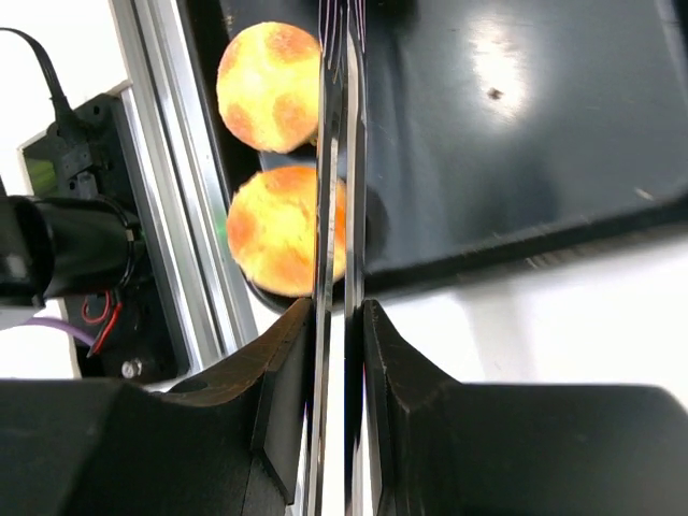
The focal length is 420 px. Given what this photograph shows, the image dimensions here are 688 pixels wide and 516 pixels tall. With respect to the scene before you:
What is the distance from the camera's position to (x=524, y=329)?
0.671 ft

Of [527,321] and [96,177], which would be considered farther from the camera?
[96,177]

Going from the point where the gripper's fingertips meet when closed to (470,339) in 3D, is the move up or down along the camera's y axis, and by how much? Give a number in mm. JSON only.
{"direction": "down", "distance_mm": 24}

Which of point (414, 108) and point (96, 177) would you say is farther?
point (96, 177)

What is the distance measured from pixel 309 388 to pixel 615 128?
171mm

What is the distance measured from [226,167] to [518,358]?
184 mm

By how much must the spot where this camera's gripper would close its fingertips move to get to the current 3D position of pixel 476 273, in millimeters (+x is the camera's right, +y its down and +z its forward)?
(64, -10, 49)

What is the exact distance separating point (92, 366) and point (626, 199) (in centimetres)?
36.0

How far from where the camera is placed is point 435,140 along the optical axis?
0.21 m

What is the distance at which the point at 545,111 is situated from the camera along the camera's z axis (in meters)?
0.20

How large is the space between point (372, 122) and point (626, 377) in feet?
0.57

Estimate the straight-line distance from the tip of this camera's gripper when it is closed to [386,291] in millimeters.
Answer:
80

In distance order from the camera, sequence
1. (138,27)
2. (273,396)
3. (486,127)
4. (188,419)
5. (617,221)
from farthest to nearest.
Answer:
(138,27) → (486,127) → (617,221) → (273,396) → (188,419)

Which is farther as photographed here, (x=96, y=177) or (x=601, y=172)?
(x=96, y=177)

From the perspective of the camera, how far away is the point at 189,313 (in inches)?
10.88

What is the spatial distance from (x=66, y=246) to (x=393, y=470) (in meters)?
0.24

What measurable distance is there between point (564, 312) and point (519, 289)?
22mm

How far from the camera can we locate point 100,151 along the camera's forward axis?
0.942ft

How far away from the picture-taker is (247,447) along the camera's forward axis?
0.07m

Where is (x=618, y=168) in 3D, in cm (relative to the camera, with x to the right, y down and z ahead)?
(11.7, -3.8, 18.5)

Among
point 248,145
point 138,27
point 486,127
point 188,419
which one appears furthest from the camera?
point 138,27

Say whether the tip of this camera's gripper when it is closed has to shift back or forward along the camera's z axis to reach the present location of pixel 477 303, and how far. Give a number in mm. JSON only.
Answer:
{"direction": "forward", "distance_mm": 63}

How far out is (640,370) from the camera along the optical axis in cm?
18.7

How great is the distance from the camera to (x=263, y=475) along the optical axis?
3.21 inches

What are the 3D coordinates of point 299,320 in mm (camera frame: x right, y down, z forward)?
(-16, 19, 121)

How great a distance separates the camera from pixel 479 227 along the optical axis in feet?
0.68

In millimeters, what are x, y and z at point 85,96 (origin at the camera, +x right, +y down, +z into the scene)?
(-188, -111, 293)
